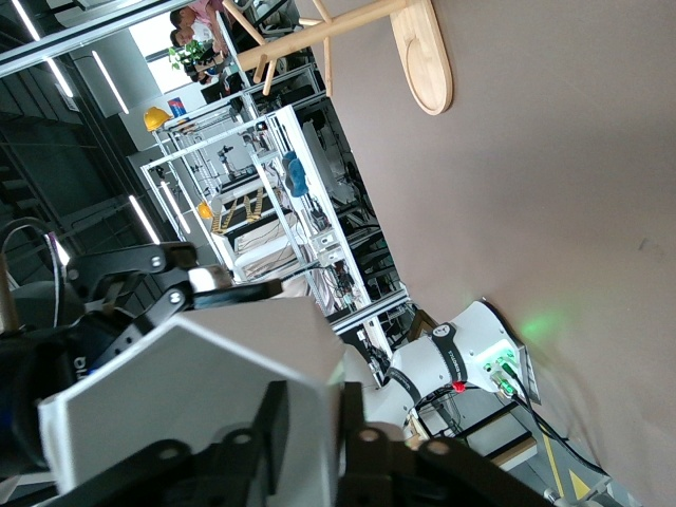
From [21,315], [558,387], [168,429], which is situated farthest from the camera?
[558,387]

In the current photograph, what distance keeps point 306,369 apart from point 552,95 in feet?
1.551

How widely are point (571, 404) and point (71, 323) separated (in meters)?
0.812

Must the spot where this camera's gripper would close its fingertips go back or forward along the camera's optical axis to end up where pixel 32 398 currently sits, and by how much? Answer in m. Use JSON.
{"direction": "forward", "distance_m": 0.060}

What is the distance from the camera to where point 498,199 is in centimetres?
68.7

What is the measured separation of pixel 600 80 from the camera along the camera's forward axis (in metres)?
0.406

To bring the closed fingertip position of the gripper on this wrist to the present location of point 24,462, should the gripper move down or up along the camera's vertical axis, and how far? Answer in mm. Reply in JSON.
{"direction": "down", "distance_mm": 50}

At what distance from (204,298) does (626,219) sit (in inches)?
17.86

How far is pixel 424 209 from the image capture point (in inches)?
41.38

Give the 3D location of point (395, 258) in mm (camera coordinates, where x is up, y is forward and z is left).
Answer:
(-12, 1590, -213)

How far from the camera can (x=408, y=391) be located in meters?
0.875

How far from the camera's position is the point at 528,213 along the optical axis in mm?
623

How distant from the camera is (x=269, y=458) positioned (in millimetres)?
124

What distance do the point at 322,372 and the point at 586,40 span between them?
1.434ft

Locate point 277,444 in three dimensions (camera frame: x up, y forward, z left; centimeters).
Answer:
(-6.3, 13.6, 2.1)

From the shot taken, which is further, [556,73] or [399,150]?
[399,150]

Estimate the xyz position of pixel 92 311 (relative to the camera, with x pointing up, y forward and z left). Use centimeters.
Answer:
(-3.6, 25.9, 15.9)

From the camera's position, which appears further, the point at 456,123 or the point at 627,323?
the point at 456,123

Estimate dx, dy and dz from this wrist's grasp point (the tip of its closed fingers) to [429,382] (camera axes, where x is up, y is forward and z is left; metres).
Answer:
(-0.218, 0.722, -0.203)

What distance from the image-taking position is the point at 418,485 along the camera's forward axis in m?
0.105

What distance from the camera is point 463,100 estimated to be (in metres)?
0.654

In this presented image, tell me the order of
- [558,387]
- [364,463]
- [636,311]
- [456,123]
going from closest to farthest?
[364,463]
[636,311]
[456,123]
[558,387]

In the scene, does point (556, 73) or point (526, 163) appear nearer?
point (556, 73)

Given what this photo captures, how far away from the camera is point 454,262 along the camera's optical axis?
3.308 feet

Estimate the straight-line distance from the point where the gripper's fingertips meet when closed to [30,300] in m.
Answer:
0.256

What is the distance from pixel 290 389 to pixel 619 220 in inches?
18.36

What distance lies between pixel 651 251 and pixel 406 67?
1.687 feet
